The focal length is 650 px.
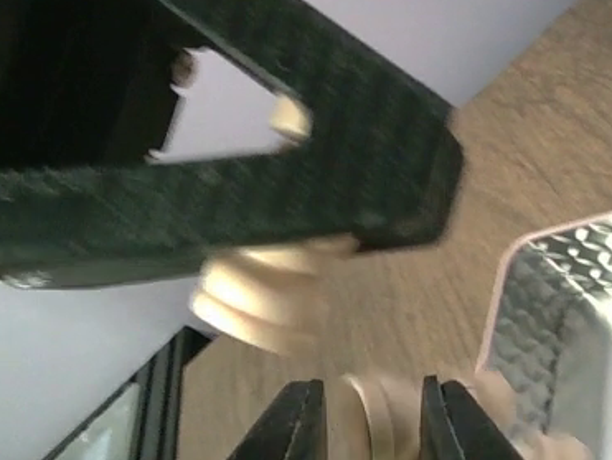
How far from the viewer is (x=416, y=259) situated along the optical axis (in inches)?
15.42

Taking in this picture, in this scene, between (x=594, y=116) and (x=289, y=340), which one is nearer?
(x=289, y=340)

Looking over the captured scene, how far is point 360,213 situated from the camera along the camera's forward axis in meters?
0.070

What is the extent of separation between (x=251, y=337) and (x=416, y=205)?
0.026 meters

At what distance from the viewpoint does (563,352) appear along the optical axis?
0.267 meters

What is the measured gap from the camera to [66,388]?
0.635 metres

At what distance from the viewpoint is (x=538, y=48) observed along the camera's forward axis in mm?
422

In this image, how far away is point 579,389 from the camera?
0.253 meters

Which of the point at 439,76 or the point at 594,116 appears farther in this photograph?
the point at 439,76

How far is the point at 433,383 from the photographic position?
0.290 feet

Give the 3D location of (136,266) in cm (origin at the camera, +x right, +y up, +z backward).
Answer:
(-2.0, -0.4, -7.8)

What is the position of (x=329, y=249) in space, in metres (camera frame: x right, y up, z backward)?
(0.003, -0.002, -0.079)

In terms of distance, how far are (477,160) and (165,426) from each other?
0.312 metres

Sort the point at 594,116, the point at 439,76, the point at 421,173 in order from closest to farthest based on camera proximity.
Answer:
1. the point at 421,173
2. the point at 594,116
3. the point at 439,76

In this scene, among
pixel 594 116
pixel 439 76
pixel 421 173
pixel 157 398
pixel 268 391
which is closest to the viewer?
pixel 421 173

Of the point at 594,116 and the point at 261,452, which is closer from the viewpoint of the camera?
the point at 261,452

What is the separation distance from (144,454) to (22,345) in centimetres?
17.1

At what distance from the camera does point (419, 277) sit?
38.0 centimetres

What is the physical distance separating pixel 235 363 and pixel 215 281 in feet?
1.391

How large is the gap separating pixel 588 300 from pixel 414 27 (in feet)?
0.968

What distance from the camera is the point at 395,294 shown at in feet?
1.276

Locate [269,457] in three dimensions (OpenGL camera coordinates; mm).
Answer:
(-4, -24, -69)
